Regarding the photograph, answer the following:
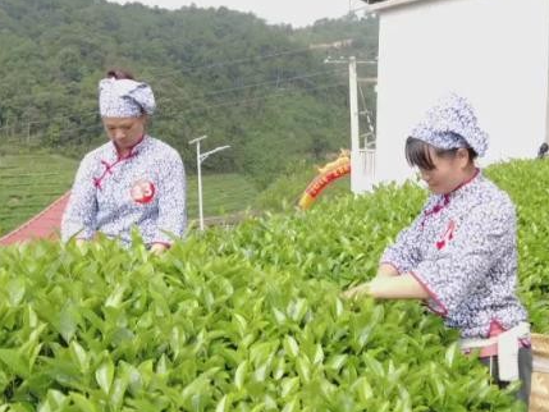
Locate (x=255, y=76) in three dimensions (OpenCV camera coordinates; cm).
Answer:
(-159, -1079, 6758)

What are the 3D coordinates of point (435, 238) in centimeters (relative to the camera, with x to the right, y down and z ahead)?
(55, 11, 276)

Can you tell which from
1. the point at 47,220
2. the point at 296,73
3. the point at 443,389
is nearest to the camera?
the point at 443,389

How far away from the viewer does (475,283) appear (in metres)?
2.56

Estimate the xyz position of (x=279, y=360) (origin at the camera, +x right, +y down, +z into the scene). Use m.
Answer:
(0.01, 0.38, 2.00)

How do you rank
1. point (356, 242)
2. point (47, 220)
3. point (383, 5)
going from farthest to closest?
1. point (47, 220)
2. point (383, 5)
3. point (356, 242)

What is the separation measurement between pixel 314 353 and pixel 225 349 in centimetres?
24

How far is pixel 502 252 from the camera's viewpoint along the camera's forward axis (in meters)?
2.64

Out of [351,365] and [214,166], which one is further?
[214,166]

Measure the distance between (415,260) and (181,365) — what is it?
129cm

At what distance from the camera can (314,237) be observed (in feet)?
13.0

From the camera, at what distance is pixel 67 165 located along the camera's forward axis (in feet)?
159

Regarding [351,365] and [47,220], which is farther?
[47,220]

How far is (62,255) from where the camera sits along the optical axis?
2.74 metres

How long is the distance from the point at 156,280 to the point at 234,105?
61411 millimetres

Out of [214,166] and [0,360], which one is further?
[214,166]

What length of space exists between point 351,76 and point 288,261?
18078mm

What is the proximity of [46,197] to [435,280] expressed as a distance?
141 ft

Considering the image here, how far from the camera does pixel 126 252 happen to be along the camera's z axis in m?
2.87

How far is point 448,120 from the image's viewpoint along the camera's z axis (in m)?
2.52

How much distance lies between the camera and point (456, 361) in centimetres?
241

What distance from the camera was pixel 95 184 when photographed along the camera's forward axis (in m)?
3.91

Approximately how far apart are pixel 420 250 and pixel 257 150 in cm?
6136
